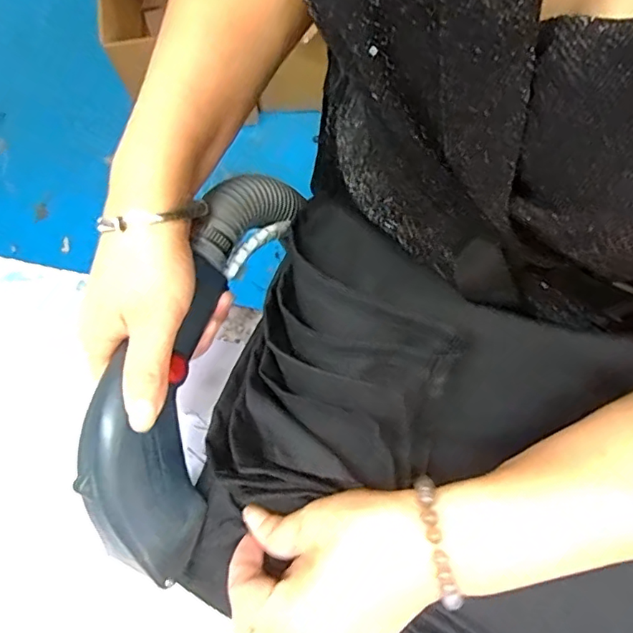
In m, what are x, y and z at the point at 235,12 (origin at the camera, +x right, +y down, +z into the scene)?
(-0.043, -0.159, 0.278)

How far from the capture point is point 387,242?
0.348m

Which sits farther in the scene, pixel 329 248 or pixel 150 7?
pixel 150 7

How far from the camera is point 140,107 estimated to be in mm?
292

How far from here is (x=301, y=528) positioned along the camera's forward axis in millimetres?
279

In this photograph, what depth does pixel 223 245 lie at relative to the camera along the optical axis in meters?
0.337

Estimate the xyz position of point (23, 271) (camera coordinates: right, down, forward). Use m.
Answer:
(-0.232, -0.036, 0.419)

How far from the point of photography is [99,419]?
0.287 m

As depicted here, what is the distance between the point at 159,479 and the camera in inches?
11.75

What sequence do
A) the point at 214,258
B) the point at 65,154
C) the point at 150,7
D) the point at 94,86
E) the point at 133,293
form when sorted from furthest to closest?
the point at 94,86 → the point at 65,154 → the point at 150,7 → the point at 214,258 → the point at 133,293

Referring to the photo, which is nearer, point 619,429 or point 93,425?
point 619,429

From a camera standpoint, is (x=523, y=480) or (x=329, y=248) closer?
(x=523, y=480)

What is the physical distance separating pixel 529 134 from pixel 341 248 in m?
0.194

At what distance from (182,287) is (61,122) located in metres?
1.689

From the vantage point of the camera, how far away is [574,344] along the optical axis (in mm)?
326

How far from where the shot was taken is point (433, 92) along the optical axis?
176mm

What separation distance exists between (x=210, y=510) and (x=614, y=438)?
0.224 meters

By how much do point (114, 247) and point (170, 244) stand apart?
0.029m

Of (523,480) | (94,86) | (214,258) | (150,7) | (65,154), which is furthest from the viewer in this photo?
(94,86)

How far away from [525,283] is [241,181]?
0.634ft

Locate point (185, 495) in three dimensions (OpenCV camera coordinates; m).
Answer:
(-0.077, 0.105, 0.310)

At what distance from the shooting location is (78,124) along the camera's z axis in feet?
5.566

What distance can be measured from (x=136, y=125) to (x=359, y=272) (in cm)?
15.6
